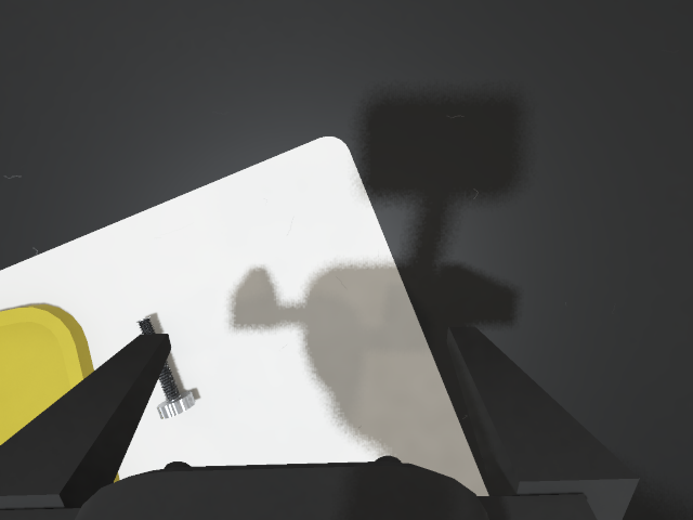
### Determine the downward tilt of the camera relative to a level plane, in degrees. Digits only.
88

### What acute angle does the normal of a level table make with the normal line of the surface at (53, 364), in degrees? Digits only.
0

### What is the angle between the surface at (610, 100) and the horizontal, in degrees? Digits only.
0

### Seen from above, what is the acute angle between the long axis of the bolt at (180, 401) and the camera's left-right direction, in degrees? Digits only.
70

